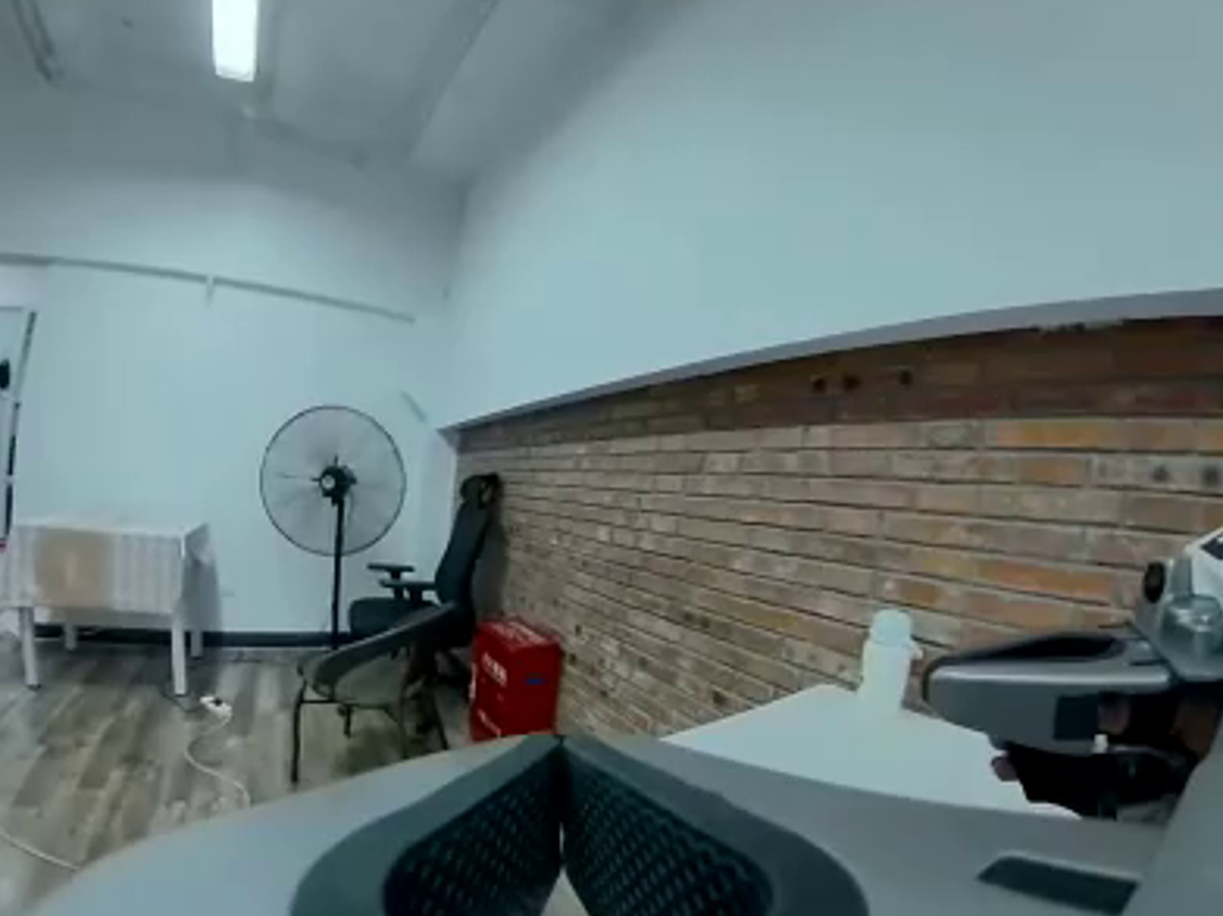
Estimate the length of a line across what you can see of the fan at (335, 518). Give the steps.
Physical size ≈ 66.7 cm
Opposite edges: (292, 540), (404, 484)
Apparent size = √((404 − 292)² + (540 − 484)²) = 125 px
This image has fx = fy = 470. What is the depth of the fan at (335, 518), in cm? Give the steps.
Depth = focal length × physical size ÷ apparent size = 470 × 66.7 ÷ 125 = 250.8 cm
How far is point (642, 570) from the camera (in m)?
1.361
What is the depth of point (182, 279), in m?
2.090
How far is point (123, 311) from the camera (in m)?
1.946
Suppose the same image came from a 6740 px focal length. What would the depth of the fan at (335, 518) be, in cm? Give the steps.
Depth = focal length × physical size ÷ apparent size = 6740 × 66.7 ÷ 125 = 3596.5 cm
